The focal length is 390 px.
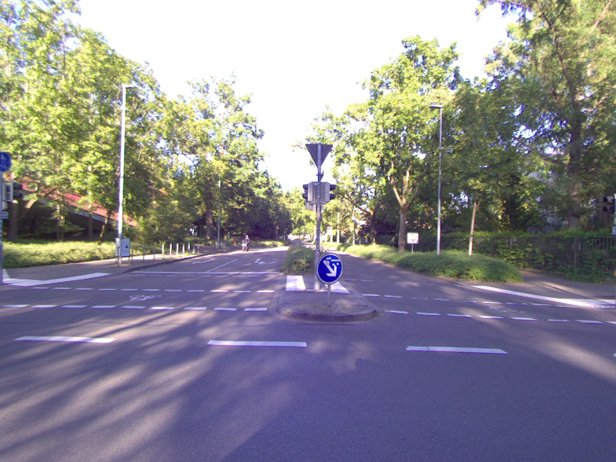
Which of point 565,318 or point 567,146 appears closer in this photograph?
point 565,318

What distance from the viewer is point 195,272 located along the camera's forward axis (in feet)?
48.9

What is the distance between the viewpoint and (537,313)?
923 centimetres

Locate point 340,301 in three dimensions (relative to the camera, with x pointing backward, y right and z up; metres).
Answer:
(-8.31, 0.69, -1.46)

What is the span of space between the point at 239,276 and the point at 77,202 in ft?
64.6

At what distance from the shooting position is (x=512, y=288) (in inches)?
543

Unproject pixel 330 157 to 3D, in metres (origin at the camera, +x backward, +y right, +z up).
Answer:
(-29.26, 1.66, 5.29)

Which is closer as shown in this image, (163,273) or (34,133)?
(163,273)

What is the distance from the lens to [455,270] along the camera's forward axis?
17.3m

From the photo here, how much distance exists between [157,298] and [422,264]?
14.1 meters

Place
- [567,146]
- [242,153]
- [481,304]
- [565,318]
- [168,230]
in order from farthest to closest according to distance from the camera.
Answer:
1. [242,153]
2. [168,230]
3. [567,146]
4. [481,304]
5. [565,318]

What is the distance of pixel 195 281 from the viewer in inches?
489

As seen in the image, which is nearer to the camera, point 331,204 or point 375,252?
point 375,252

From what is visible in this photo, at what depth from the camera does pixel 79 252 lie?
19.2 metres

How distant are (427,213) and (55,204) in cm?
3638

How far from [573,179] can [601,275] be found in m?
5.29

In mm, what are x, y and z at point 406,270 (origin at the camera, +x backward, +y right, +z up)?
(-19791, 4970, -1927)

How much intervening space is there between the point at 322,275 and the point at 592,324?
18.1ft

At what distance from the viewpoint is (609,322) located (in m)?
8.41

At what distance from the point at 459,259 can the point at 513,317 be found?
8937mm

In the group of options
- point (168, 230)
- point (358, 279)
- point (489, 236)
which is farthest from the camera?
point (168, 230)

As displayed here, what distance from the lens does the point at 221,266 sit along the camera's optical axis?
17749 mm

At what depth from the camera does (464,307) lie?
370 inches
